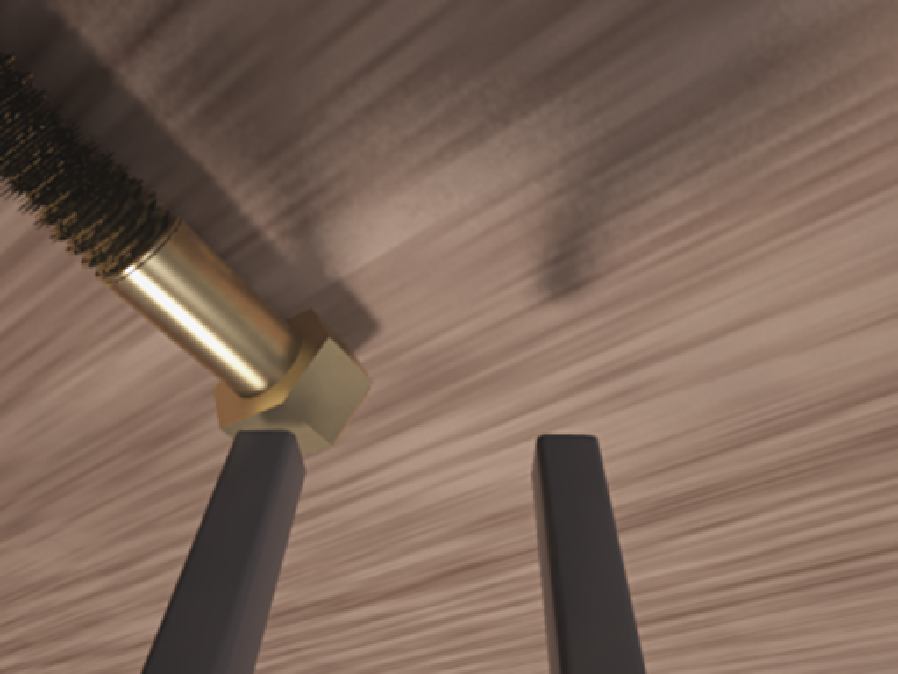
(1) Is the gripper pointing at the bolt tightly enough, meaning within 34 millimeters? Format: JSON
Solution: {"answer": false}
(2) Is the gripper pointing at the surface at (667, 374) tightly enough, meaning within 51 millimeters? Format: JSON
Solution: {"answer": false}
(3) Is the gripper pointing at the surface at (744, 67) tightly enough, meaning within 50 millimeters? Format: JSON
Solution: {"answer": false}
(4) Does the surface at (111, 429) lie closer than 91 millimeters to the tips of the claw? Format: JSON
Solution: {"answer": false}
